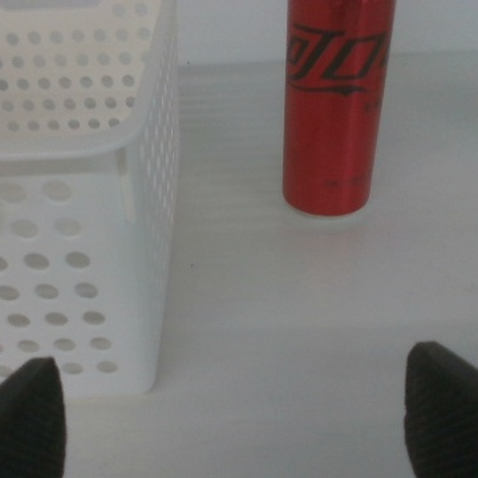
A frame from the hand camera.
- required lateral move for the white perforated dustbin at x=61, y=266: left
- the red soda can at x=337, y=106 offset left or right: 5.9 cm to the right
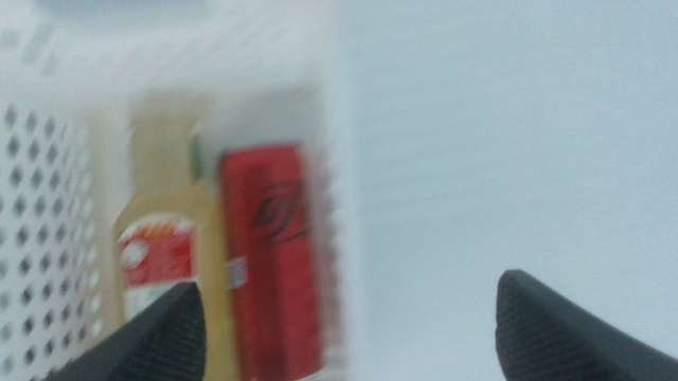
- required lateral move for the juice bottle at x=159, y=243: left
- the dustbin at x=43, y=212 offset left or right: 16.8 cm to the left
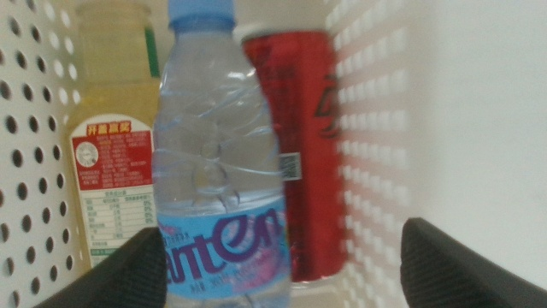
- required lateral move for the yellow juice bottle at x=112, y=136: left
